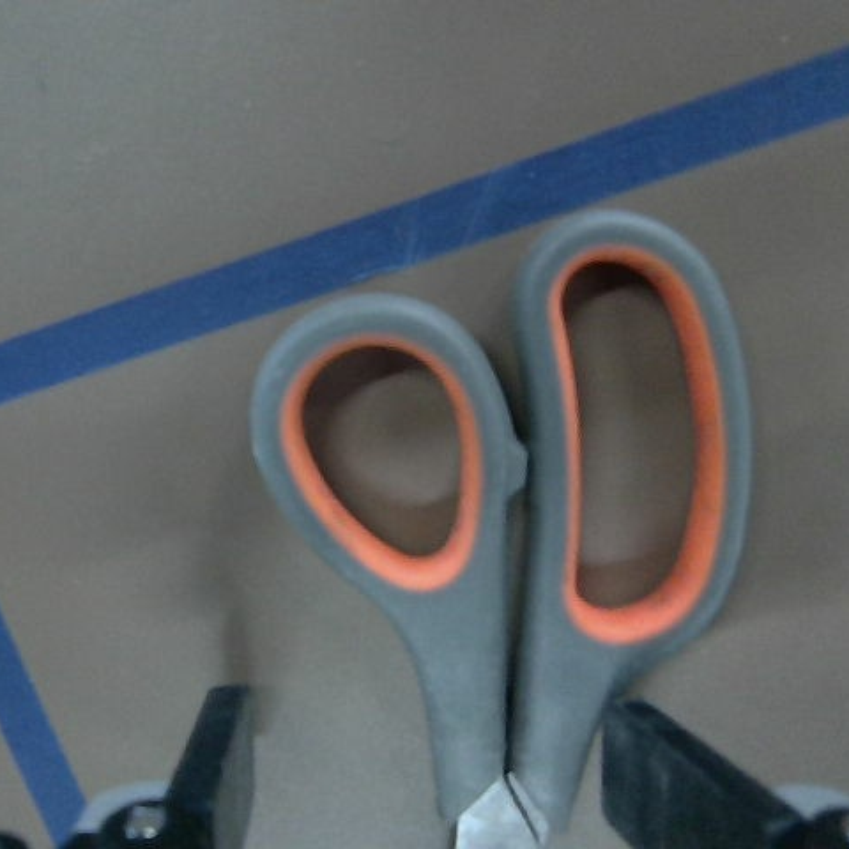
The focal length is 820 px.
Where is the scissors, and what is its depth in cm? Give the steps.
Pixel: (508, 759)
Endpoints: (378, 605), (748, 411)
Apparent size = √((748 − 378)² + (605 − 411)²) = 418 px
Real size ≈ 7.2 cm
Distance from the camera = focal length × real size ÷ apparent size = 820 × 7.2 ÷ 418 = 14.1 cm
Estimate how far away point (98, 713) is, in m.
0.158
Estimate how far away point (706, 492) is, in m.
0.141
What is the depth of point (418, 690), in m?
0.152
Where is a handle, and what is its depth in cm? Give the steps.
Pixel: (582, 650)
Endpoints: (533, 521), (743, 522)
Apparent size = √((743 − 533)² + (522 − 521)²) = 210 px
Real size ≈ 3.6 cm
Distance from the camera = focal length × real size ÷ apparent size = 820 × 3.6 ÷ 210 = 14.1 cm
